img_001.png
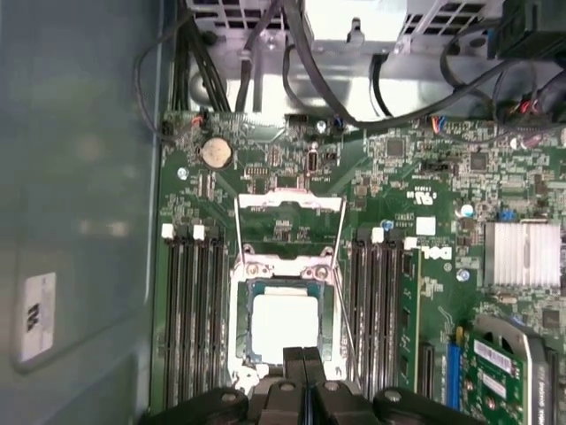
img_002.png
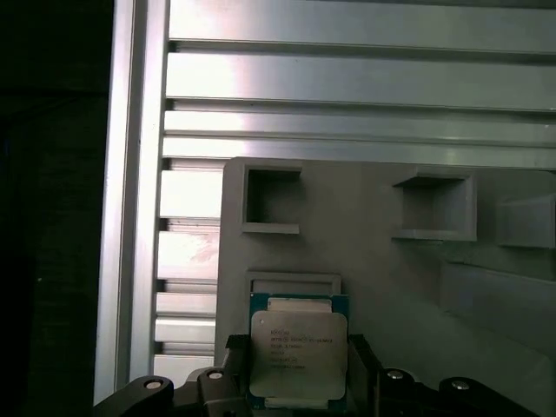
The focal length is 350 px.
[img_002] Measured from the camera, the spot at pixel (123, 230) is 223 mm away.
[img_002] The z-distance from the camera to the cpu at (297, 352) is 149 mm.
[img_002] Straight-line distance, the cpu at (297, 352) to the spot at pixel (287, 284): 59 mm.
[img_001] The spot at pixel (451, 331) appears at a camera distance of 238 mm.
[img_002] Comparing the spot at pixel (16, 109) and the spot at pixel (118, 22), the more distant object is the spot at pixel (16, 109).
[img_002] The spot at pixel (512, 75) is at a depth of 231 mm.
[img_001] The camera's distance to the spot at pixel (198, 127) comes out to 244 mm.
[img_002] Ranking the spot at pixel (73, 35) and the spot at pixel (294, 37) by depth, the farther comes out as the spot at pixel (73, 35).
